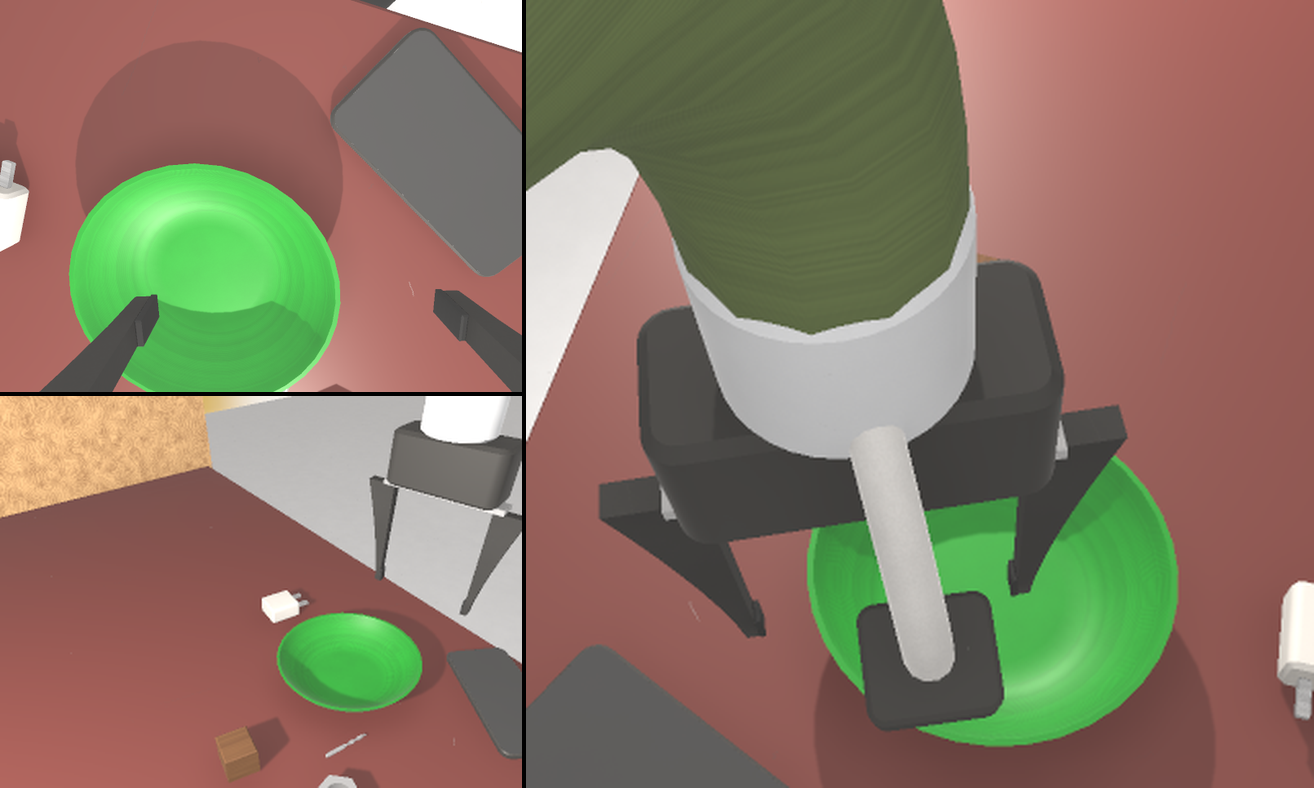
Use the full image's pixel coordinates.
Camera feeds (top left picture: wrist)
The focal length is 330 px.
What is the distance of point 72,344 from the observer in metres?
0.277

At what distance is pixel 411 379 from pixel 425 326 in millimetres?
49

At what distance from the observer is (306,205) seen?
0.233m

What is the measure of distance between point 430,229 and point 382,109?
0.091 metres

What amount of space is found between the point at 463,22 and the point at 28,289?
3.186 ft

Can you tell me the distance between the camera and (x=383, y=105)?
0.672 ft

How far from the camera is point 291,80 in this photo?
21.2cm

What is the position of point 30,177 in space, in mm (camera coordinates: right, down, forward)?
(-166, -13, 241)

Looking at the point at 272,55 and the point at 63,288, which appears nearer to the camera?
the point at 272,55

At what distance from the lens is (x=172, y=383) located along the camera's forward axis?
0.245m

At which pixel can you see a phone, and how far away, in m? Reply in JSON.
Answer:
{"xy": [441, 149], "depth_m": 0.209}

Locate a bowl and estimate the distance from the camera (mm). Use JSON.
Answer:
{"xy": [209, 279], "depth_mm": 249}

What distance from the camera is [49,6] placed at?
0.689 ft

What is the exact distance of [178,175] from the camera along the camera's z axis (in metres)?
0.204

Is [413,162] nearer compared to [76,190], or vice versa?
[413,162]

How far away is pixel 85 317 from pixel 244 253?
11.6cm

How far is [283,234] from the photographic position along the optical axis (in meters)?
0.226

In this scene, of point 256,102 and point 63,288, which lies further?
point 63,288

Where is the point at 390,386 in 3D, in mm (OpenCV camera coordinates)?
(104, 153, 268)
